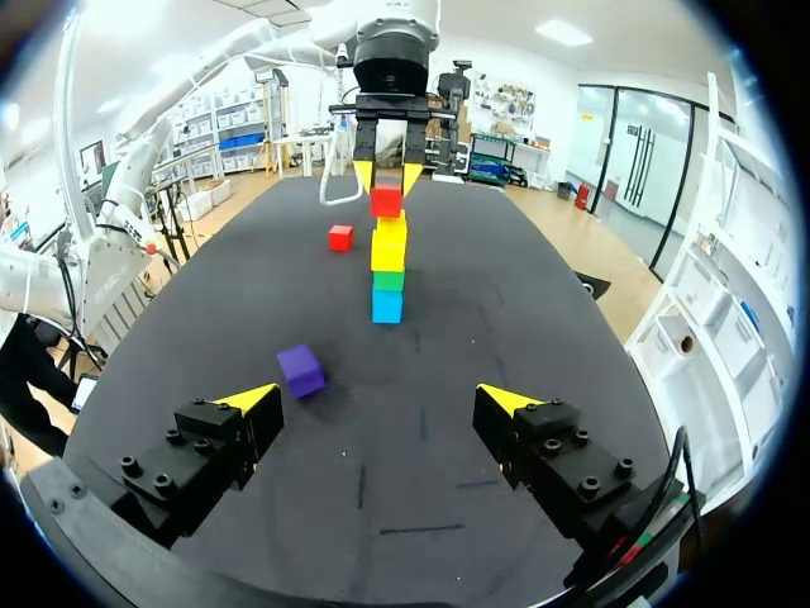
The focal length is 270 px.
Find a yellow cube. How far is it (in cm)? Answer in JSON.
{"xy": [386, 253], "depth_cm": 24.4}
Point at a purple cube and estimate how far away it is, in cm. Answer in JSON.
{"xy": [301, 370], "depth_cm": 19.5}
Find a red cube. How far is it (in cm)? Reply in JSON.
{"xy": [386, 195], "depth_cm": 25.5}
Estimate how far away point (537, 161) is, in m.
3.524
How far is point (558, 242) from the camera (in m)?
2.134
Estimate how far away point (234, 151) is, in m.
3.518
